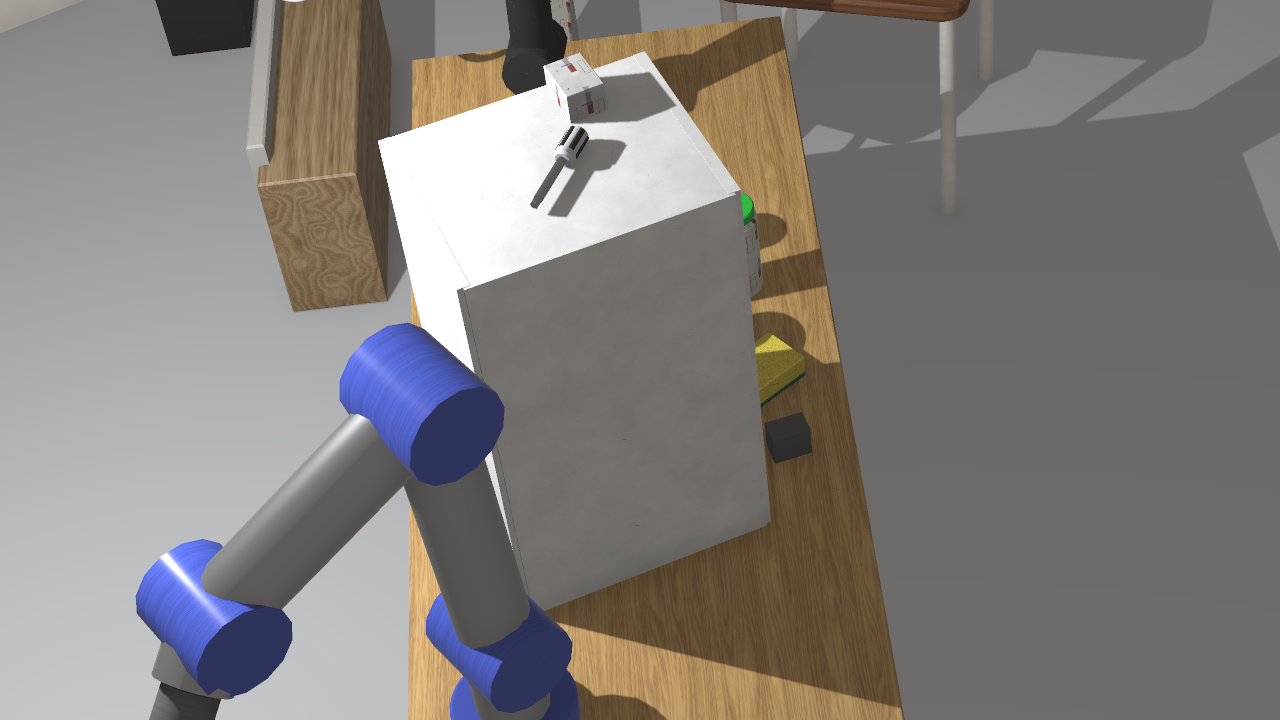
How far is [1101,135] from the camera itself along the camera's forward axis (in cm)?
427.3

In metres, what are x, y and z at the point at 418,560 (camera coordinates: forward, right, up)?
(2.752, -0.263, -0.238)

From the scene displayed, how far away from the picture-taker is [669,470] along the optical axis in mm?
2604

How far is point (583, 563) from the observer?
265.1cm

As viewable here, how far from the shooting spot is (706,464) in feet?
8.60

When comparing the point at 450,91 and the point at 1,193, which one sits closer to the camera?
the point at 450,91

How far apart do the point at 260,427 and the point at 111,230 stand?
638 millimetres

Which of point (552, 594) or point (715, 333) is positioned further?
point (552, 594)

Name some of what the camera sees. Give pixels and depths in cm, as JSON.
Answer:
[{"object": "screwdriver", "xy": [562, 159], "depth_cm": 240.3}, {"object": "block", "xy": [788, 437], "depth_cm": 277.7}]

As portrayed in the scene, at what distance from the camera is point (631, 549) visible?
2668mm

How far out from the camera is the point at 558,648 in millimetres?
2448

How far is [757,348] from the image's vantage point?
2894 millimetres

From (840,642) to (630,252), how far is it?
546mm

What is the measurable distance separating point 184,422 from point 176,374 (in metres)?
0.12

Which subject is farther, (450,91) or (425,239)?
(450,91)

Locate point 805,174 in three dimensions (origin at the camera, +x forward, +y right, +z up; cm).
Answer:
(316.2, 22.5, 25.3)

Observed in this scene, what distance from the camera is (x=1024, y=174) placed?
422.0 centimetres

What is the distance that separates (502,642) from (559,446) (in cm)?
23.1
